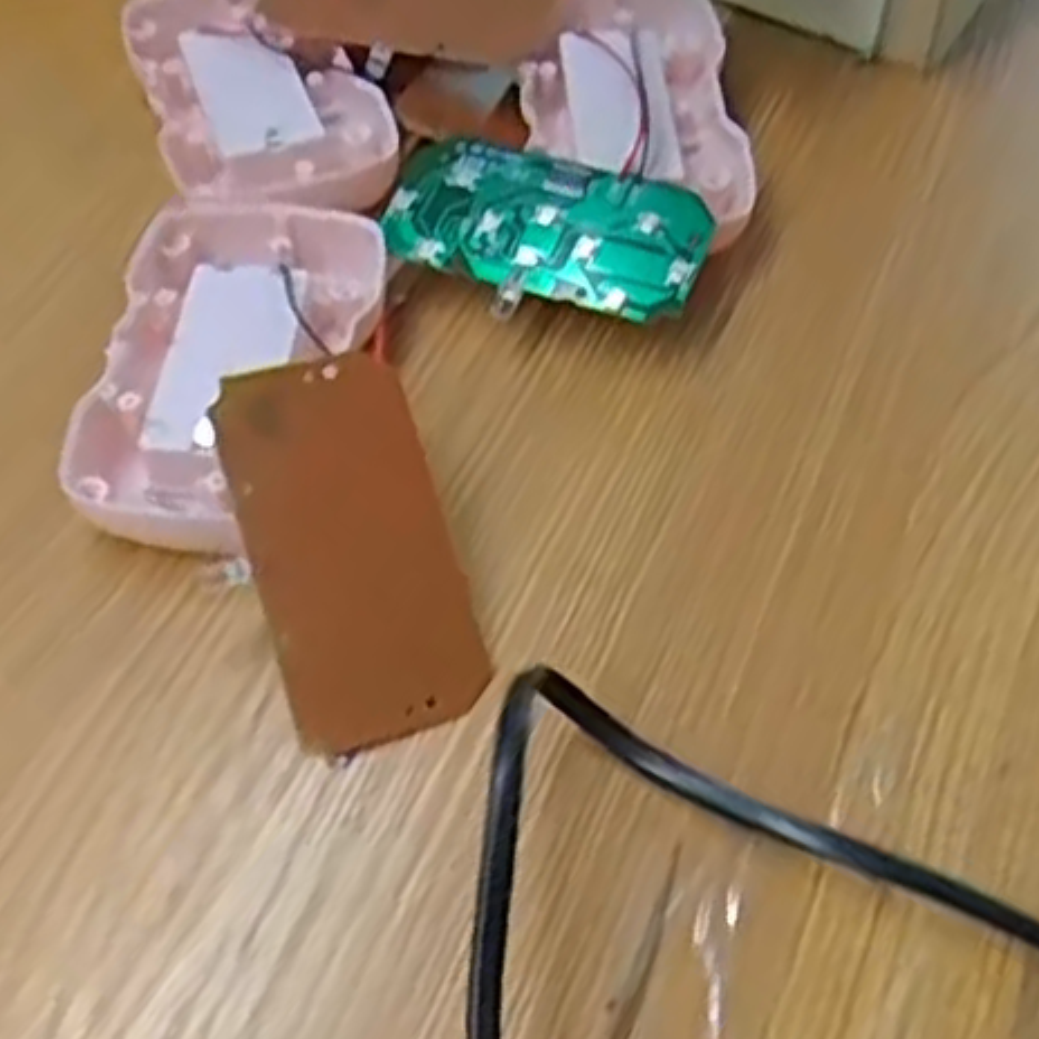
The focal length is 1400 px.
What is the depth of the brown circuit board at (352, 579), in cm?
26.5
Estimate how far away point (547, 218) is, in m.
0.318
